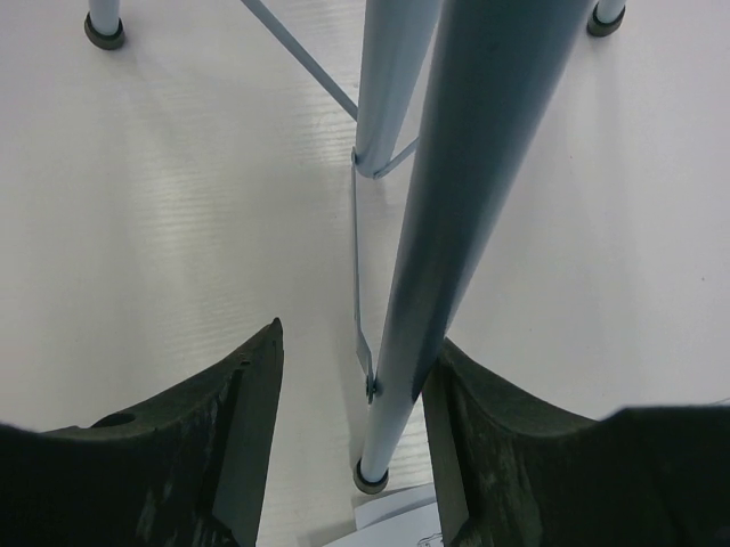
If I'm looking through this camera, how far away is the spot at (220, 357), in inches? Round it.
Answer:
10
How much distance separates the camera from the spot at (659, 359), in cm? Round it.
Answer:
28
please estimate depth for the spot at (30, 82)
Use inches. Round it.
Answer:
10
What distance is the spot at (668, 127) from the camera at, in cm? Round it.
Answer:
28
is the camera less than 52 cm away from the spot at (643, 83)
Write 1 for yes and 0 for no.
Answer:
1
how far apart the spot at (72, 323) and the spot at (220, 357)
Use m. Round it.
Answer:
0.09
